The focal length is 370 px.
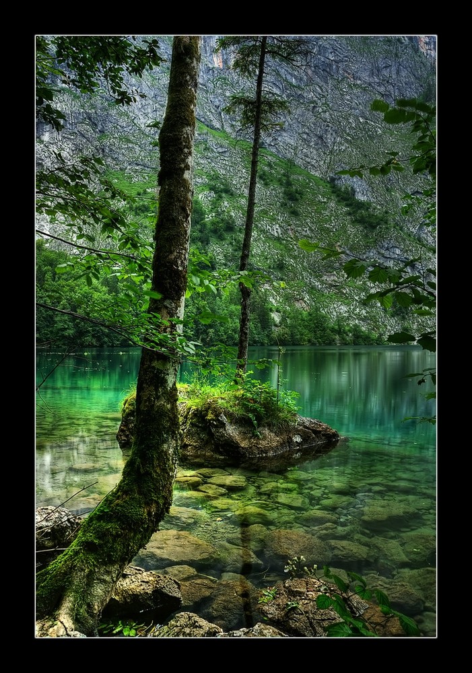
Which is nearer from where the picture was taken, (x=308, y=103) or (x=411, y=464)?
(x=411, y=464)

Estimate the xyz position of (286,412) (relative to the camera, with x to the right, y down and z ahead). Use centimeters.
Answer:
(122, 184, 885)

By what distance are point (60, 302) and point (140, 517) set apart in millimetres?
1532

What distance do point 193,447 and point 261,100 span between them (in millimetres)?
8907

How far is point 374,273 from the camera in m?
1.31

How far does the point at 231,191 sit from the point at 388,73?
34.6 m

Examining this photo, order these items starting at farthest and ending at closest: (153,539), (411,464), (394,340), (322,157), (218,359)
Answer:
1. (322,157)
2. (411,464)
3. (153,539)
4. (218,359)
5. (394,340)

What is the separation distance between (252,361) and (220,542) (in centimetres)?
222

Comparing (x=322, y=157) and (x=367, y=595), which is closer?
(x=367, y=595)

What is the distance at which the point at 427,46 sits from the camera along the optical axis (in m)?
2.27

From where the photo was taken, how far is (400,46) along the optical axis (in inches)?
1087

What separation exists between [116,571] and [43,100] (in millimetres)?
3437

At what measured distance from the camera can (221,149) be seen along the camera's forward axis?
260 feet

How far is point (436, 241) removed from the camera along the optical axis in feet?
4.70

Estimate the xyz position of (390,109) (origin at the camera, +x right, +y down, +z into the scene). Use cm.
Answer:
(52, -77, 125)

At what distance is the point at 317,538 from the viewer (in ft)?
15.2

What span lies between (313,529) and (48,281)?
493cm

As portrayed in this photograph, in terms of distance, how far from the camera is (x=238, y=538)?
15.0 feet

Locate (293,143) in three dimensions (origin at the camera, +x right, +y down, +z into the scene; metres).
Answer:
(11.18, -37.24, 71.00)

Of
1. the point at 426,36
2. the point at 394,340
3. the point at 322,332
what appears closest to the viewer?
the point at 394,340

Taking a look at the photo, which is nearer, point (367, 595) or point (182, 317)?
point (367, 595)

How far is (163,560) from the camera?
3951mm

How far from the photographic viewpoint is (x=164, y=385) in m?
2.70
